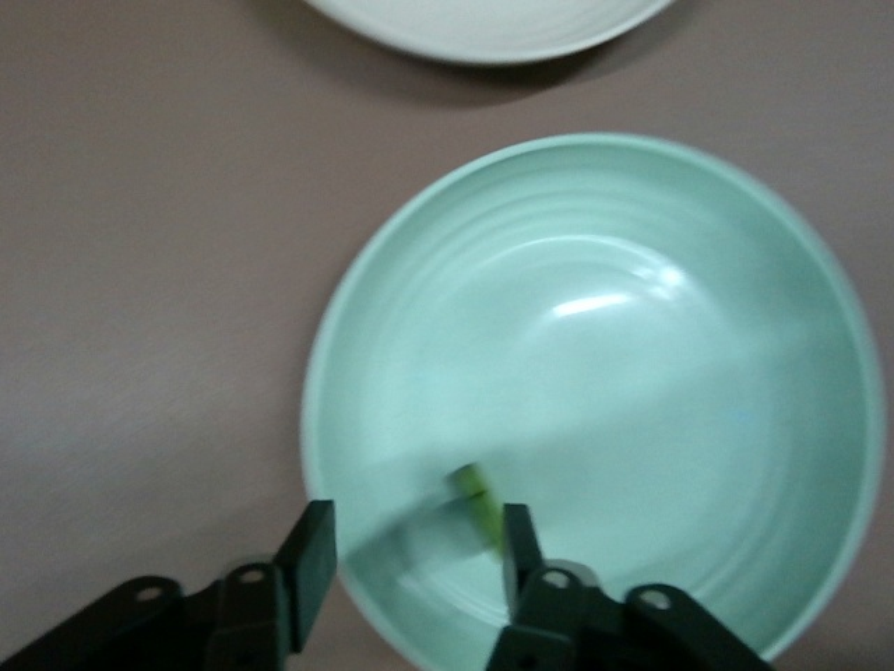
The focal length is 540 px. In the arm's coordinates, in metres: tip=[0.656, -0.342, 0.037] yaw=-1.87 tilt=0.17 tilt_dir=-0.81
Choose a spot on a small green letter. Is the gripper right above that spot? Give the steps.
Small green letter: at (478, 501)
Going straight down, the gripper lands at: (415, 517)
Gap right in the picture: about 0.023 m
Gap up in the picture: about 0.006 m
Picture right, in the arm's axes = (cos(yaw), sin(yaw)) = (cos(-1.87), sin(-1.87)) = (-0.295, -0.956)
Picture up, in the arm's axes = (-sin(yaw), cos(yaw)) = (0.956, -0.295)
Move = gap right * picture right + gap up * picture up = 0.023 * (-0.295, -0.956) + 0.006 * (0.956, -0.295) = (-0.001, -0.024) m
Target = tip + move = (0.656, -0.342) + (-0.001, -0.024) = (0.655, -0.366) m
Length of the move = sqrt((-0.001)^2 + (-0.024)^2) = 0.024 m
Lined up (within 0.02 m)? 0.024 >= 0.02, so no
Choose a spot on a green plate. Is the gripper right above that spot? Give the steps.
Green plate: at (629, 351)
Going straight down, the gripper lands at: (415, 517)
Gap right in the picture: about 0.083 m
Gap up in the picture: about 0.060 m
Picture right, in the arm's axes = (cos(yaw), sin(yaw)) = (cos(-1.87), sin(-1.87)) = (-0.295, -0.956)
Picture up, in the arm's axes = (-sin(yaw), cos(yaw)) = (0.956, -0.295)
Move = gap right * picture right + gap up * picture up = 0.083 * (-0.295, -0.956) + 0.060 * (0.956, -0.295) = (0.033, -0.097) m
Target = tip + move = (0.656, -0.342) + (0.033, -0.097) = (0.689, -0.439) m
Length of the move = sqrt(0.033^2 + (-0.097)^2) = 0.102 m
Lined up (within 0.02 m)? 0.102 >= 0.02, so no
